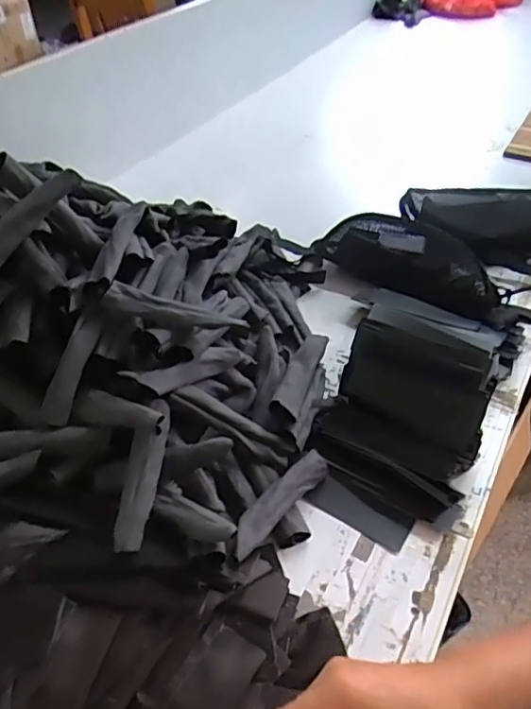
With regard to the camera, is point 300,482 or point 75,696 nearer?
point 75,696

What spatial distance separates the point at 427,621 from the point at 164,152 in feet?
4.371

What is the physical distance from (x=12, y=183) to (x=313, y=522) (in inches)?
18.46

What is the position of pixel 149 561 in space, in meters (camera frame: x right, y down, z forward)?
(-0.104, 0.185, 0.498)

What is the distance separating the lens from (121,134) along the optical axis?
1451 millimetres

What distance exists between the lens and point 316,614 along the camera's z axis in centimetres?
51.8

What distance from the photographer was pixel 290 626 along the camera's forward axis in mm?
508

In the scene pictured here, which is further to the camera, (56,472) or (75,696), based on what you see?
(56,472)

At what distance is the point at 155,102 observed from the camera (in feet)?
4.324

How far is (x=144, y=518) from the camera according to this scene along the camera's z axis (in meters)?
0.512

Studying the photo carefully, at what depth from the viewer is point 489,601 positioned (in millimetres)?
1295

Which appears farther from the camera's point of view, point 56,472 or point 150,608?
point 56,472

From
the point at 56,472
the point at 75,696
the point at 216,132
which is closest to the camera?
the point at 75,696

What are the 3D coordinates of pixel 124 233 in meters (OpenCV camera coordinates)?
(-0.164, -0.139, 0.642)

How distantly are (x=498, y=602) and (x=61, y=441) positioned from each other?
115.7cm

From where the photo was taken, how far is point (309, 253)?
892mm

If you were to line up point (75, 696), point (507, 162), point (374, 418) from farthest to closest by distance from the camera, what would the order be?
point (507, 162) → point (374, 418) → point (75, 696)

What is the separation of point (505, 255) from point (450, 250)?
0.148m

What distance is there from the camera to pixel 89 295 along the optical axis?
0.586 metres

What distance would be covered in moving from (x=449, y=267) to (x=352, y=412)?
319 mm

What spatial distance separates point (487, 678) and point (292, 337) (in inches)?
19.01

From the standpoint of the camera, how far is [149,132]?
4.762 ft

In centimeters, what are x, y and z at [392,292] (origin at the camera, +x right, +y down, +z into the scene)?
(18.9, -9.2, 82.5)
